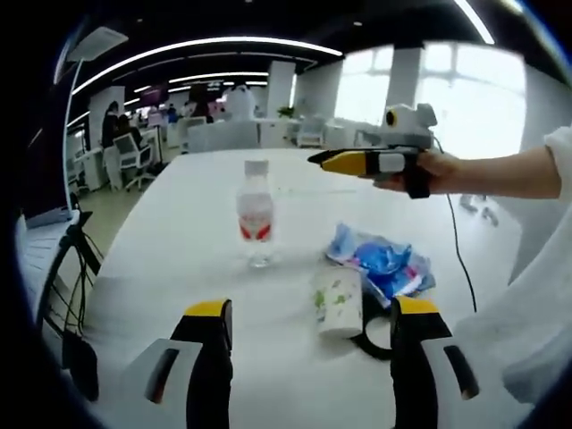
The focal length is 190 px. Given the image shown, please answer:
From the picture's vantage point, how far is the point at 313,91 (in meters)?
4.730

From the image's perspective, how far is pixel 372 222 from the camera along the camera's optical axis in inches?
18.57

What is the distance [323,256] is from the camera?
35.1cm

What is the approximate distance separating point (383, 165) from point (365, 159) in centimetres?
2.5

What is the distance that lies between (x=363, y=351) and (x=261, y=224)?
22.5 centimetres

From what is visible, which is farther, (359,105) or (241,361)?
(359,105)

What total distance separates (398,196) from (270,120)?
117.01 inches

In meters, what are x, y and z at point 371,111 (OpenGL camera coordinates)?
(1.288, 2.102, -3.067)

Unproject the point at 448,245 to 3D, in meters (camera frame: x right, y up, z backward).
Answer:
(0.407, -0.071, -0.422)

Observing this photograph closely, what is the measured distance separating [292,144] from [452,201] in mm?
2892

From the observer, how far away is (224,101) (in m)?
2.231

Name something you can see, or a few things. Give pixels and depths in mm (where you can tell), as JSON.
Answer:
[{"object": "blue crumpled bag", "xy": [382, 261], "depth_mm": 323}, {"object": "white table", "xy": [179, 232], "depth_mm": 349}, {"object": "water bottle", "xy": [256, 217]}, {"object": "dark tape roll", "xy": [380, 335], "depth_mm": 218}, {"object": "paper cup", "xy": [338, 302], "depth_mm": 201}]

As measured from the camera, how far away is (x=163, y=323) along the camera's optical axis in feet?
0.605

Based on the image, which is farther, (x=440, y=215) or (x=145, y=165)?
(x=145, y=165)

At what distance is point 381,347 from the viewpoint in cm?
20.2

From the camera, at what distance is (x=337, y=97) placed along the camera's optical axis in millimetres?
3881

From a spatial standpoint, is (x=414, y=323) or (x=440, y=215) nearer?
(x=414, y=323)

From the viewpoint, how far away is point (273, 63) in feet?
13.271
